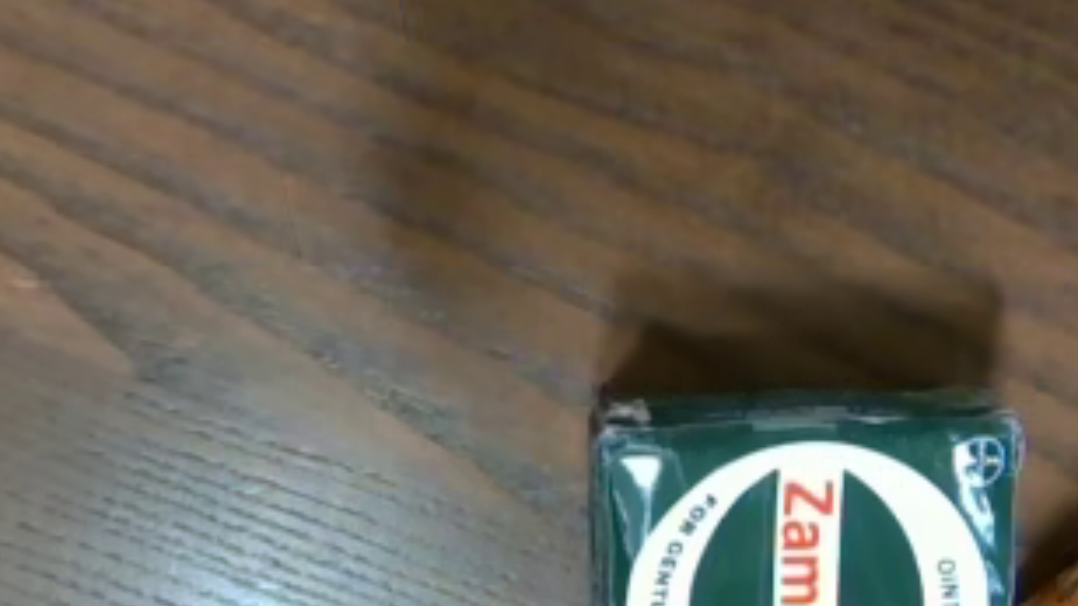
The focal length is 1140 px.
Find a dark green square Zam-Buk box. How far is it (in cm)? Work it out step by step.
Position in the image: (799, 513)
Edges: (597, 586), (1010, 594)
Apparent size = √((1010 - 597)² + (594 - 586)²) = 413 px
Actual size ≈ 6.2 cm
Depth = focal length × actual size / apparent size = 1140 × 6.2 / 413 = 17.1 cm
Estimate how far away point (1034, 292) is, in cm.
18.7
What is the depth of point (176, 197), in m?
0.199
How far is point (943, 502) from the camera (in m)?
0.170
